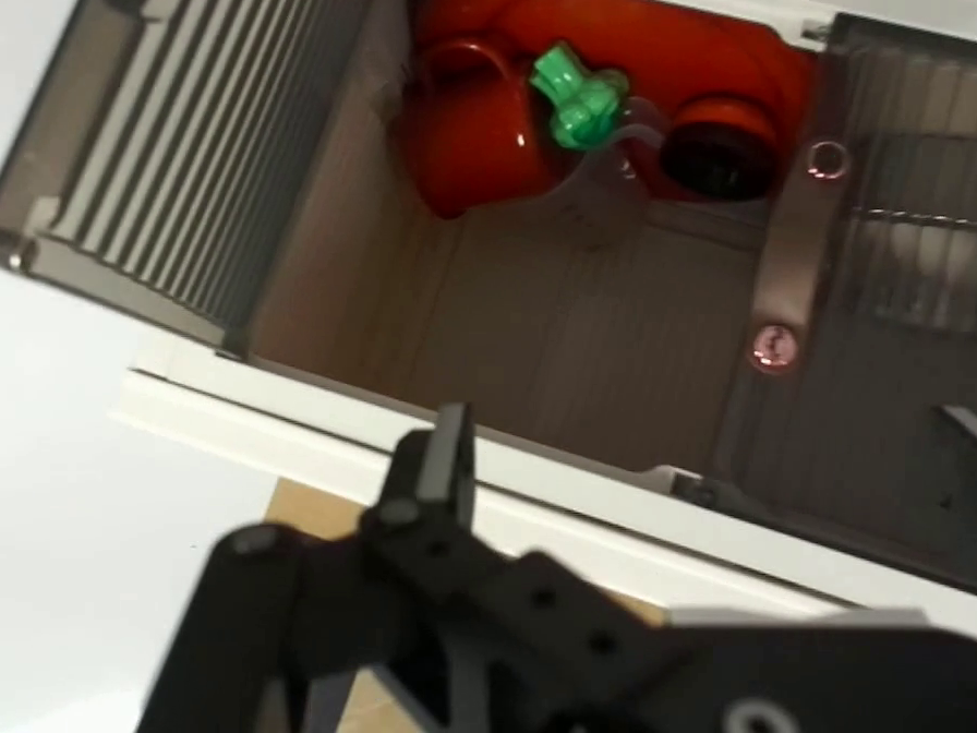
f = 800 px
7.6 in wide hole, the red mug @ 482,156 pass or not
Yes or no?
Yes.

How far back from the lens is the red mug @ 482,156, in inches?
18.6 in.

